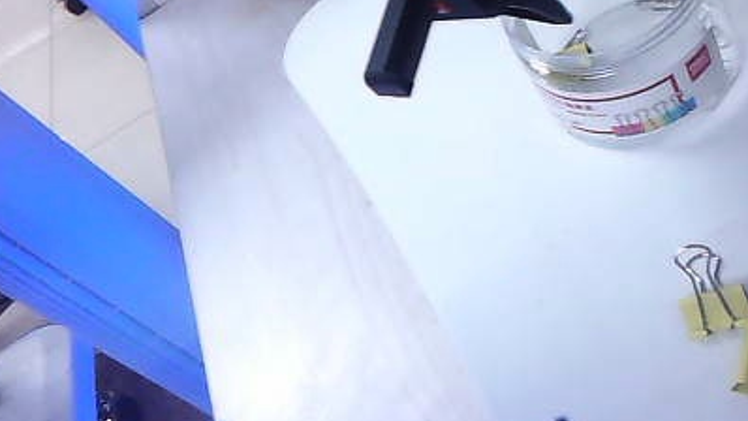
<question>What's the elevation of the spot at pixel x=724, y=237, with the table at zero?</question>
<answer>Around 0 mm</answer>
